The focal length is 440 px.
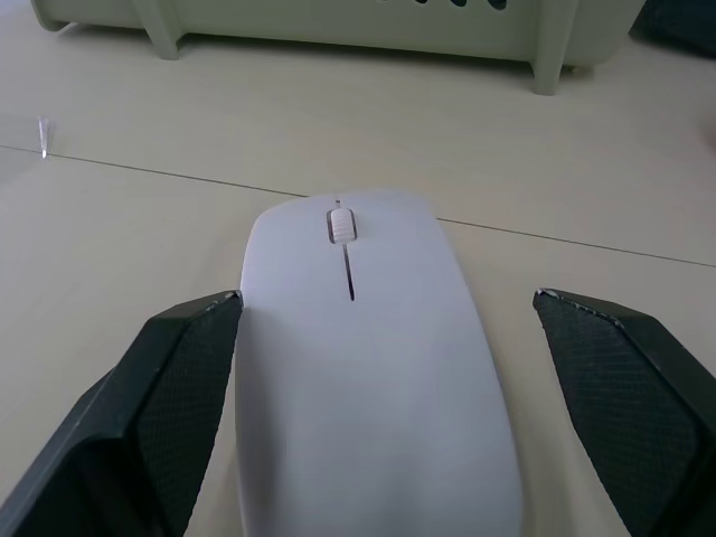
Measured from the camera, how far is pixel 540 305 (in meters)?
0.10

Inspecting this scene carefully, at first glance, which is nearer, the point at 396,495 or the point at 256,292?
the point at 396,495

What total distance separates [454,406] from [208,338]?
4.7 cm

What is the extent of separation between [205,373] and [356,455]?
0.03 m

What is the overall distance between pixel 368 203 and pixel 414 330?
0.174 feet

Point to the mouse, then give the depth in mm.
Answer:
(376,368), 86 mm

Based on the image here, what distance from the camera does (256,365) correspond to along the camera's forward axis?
3.56 inches

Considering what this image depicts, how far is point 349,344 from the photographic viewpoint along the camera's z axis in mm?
90

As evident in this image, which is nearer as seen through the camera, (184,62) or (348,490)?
(348,490)

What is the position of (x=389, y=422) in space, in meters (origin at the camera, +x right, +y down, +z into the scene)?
(0.006, 0.028, 0.079)

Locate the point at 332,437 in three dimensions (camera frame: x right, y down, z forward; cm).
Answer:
(-0.5, 3.0, 7.7)

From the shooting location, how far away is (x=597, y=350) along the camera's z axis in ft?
0.25

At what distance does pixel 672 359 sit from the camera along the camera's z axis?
6.4 centimetres

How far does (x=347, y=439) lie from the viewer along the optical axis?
0.252ft

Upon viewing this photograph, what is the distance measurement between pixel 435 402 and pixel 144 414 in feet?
0.16

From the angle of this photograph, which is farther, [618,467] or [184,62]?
[184,62]

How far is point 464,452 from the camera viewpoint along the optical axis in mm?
79

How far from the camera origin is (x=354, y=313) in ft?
0.31
